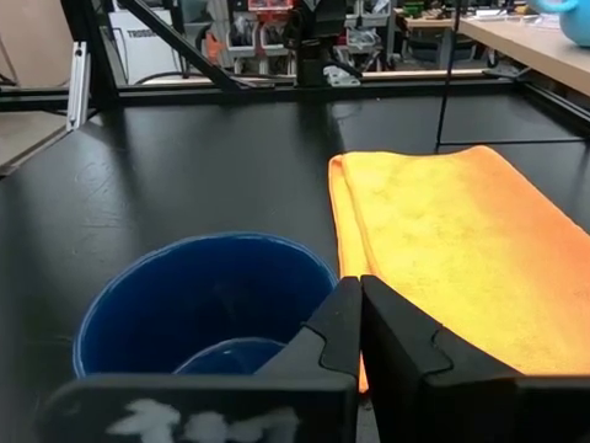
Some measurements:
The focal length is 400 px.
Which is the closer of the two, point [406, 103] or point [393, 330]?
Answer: Point [393, 330] is in front.
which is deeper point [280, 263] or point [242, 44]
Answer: Probably point [242, 44].
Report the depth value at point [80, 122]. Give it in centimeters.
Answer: 64.2 centimetres.
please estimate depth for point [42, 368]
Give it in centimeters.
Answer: That's 25.9 centimetres.
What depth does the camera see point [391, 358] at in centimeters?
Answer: Approximately 7.1 centimetres.
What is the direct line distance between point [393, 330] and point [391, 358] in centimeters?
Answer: Straight line: 0.5 centimetres.
